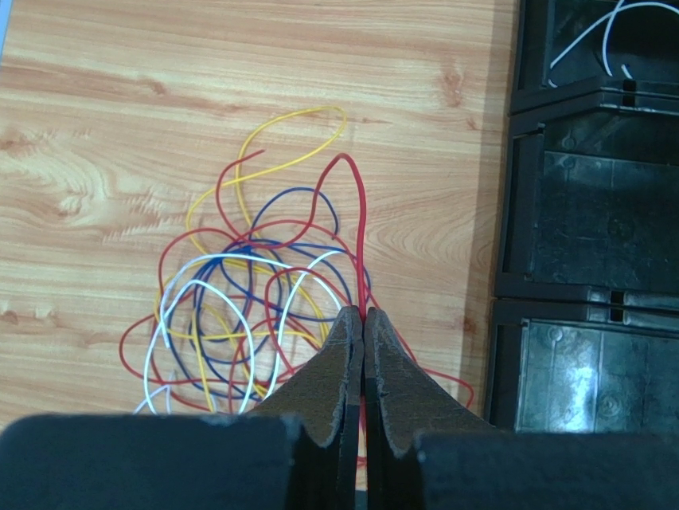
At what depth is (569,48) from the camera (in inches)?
14.43

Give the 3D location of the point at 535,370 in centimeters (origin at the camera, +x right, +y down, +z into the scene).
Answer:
(13.2, 7.8, 34.1)

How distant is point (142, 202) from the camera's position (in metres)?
0.363

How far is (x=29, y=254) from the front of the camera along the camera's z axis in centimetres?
36.0

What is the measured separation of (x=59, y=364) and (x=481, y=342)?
28.3cm

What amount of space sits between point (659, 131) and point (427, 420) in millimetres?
313

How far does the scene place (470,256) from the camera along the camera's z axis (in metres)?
0.355

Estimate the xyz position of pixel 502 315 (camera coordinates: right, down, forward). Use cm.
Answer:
(10.1, 3.8, 31.6)

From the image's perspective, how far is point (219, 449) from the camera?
3.2 centimetres

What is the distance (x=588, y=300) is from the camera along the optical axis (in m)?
0.272

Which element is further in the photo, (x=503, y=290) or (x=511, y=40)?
(x=511, y=40)

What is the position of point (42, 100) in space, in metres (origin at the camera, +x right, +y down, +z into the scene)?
(-0.209, -0.108, 0.373)

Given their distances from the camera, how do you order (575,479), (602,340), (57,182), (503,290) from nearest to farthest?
(575,479), (503,290), (602,340), (57,182)

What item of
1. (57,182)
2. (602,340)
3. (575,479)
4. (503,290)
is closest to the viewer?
(575,479)

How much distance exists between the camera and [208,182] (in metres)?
0.364

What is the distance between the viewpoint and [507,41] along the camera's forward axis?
373 mm

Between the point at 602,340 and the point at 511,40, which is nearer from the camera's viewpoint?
the point at 602,340

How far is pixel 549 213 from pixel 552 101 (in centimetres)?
7.9

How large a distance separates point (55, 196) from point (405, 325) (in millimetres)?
257

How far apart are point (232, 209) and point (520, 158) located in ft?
0.644

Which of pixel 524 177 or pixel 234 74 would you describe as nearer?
pixel 524 177

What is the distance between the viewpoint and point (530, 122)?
32.2 centimetres

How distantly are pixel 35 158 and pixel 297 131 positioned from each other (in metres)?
0.182
